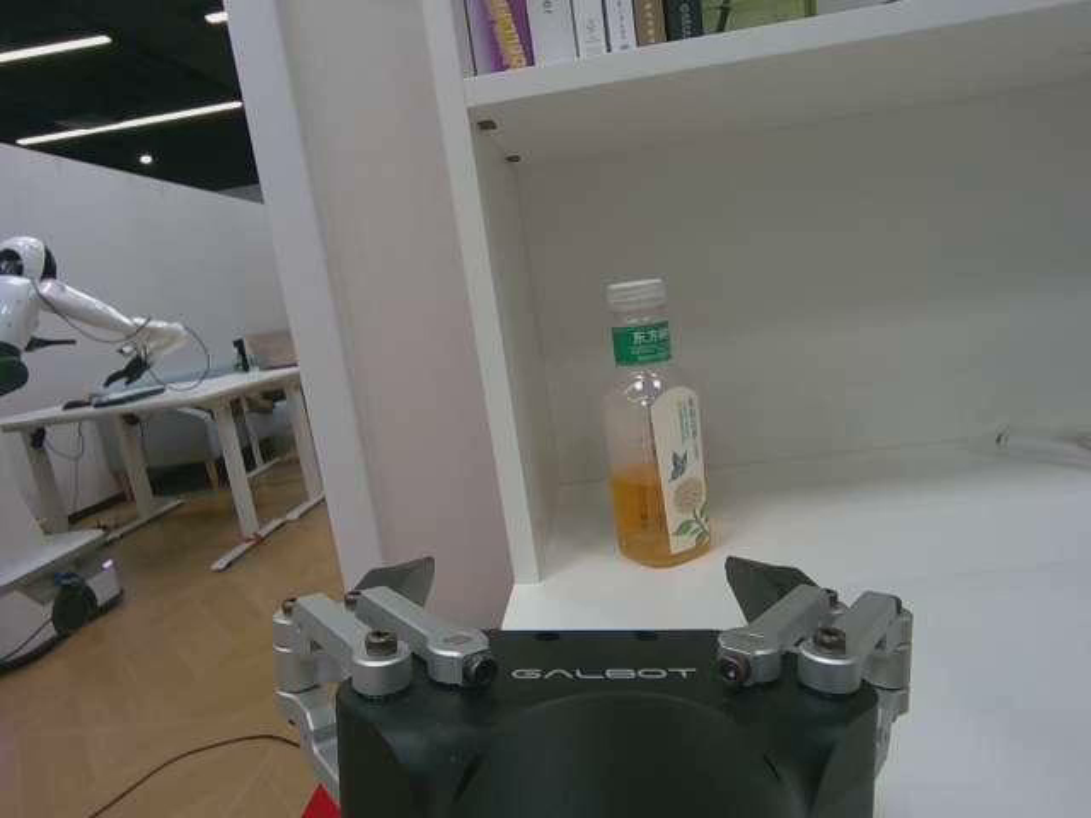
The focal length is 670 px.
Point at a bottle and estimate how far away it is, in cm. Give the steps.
Pixel: (653, 413)
Opposite edges: (638, 282), (666, 565)
Apparent span = sqrt((666 - 638)^2 + (565 - 282)^2) = 284 px
Physical span ≈ 20.1 cm
Distance from the camera = focal length * physical span / apparent span = 670 * 20.1 / 284 = 47.4 cm
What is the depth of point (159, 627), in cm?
233.3
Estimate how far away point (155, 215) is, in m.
4.71
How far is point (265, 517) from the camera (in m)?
3.44
